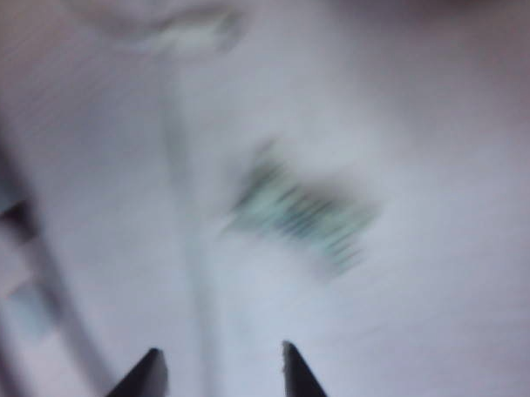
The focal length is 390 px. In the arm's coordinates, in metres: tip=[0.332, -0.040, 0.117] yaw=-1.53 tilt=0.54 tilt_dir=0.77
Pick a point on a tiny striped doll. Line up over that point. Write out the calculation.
Tiny striped doll: at (301, 218)
Going straight down, the gripper lands at: (317, 267)
Gap right in the picture ~ -0.007 m
Gap up in the picture ~ 0.022 m
Picture right, in the arm's axes = (cos(yaw), sin(yaw)) = (cos(-1.53), sin(-1.53)) = (0.041, -0.999)
Picture up, in the arm's axes = (-sin(yaw), cos(yaw)) = (0.999, 0.041)
Move = gap right * picture right + gap up * picture up = -0.007 * (0.041, -0.999) + 0.022 * (0.999, 0.041) = (0.022, 0.008) m
New position = tip + move = (0.332, -0.040) + (0.022, 0.008) = (0.354, -0.032) m
Distance to move = sqrt(0.022**2 + 0.008**2) = 0.023 m
Lined up already (within 0.02 m)? 0.023 >= 0.02, so no
